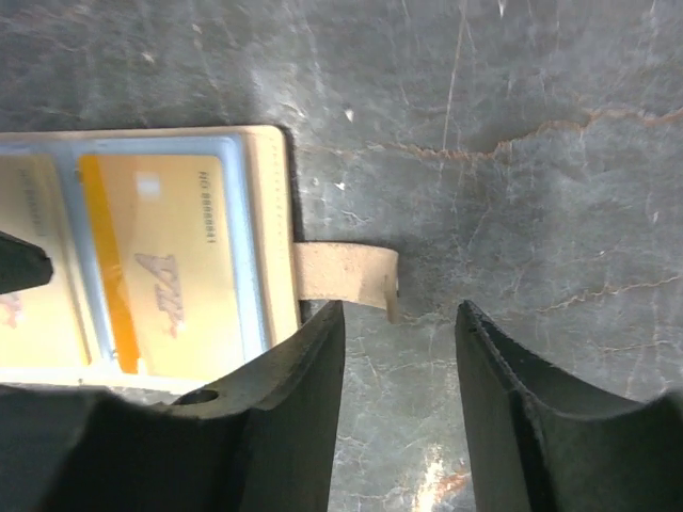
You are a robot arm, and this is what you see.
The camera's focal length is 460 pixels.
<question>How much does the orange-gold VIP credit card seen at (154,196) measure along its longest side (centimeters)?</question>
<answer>8.5</answer>
